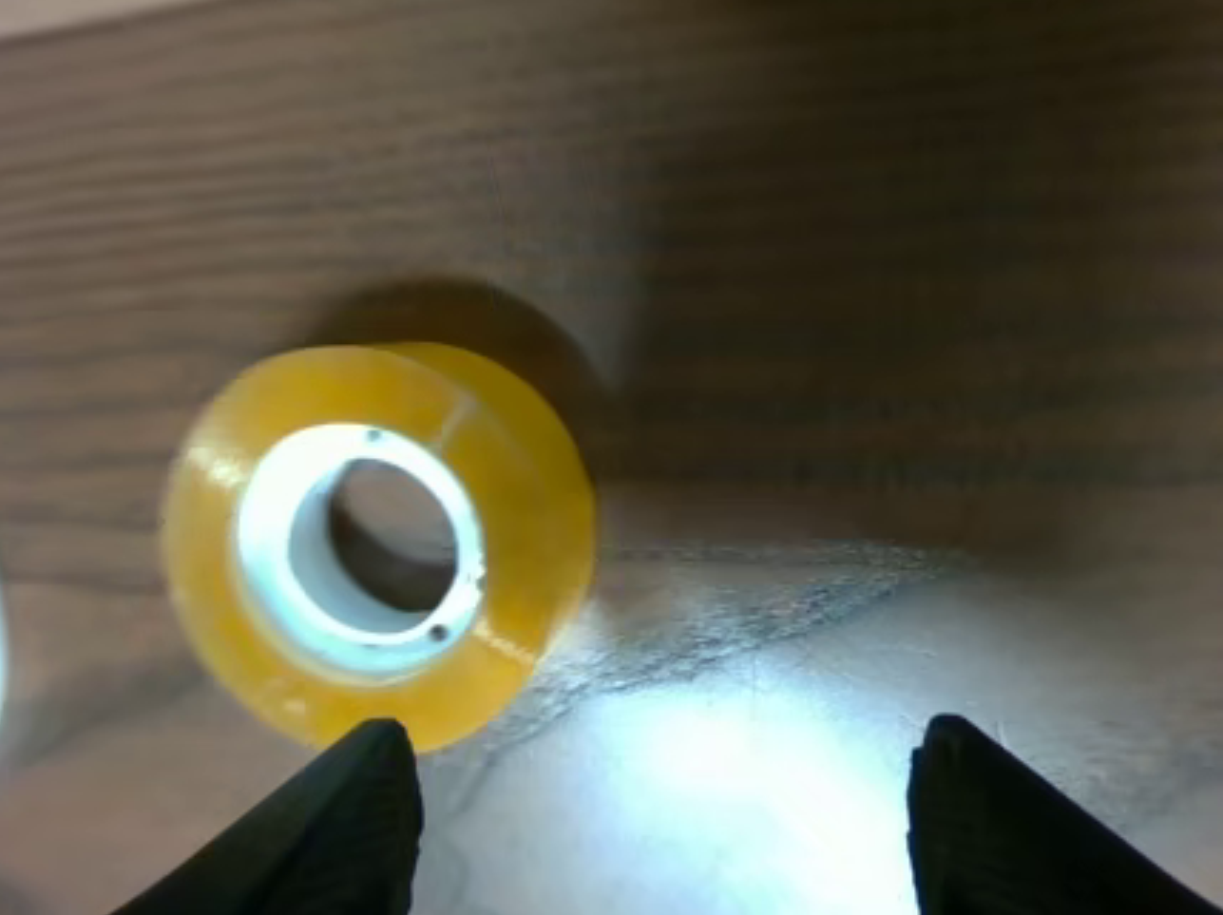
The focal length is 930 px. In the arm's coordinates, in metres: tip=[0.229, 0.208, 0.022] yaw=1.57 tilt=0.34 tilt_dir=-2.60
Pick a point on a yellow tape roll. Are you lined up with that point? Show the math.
Yellow tape roll: pixel (332, 659)
Going straight down, the gripper lands at: (708, 667)
Gap right in the image ≈ -0.049 m
Gap up in the image ≈ 0.003 m
Image right, in the arm's axes = (cos(yaw), sin(yaw)) = (cos(1.57), sin(1.57)) = (0.001, 1.000)
Image up, in the arm's axes = (-sin(yaw), cos(yaw)) = (-1.000, 0.001)
Move = gap right × image right + gap up × image up = -0.049 × (0.001, 1.000) + 0.003 × (-1.000, 0.001) = (-0.003, -0.049) m
Goal = tip + move = (0.229, 0.208) + (-0.003, -0.049) = (0.226, 0.159) m
Length of the move = √((-0.003)² + (-0.049)²) = 0.049 m
Lined up (within 0.02 m)? 0.049 ≥ 0.02, so no
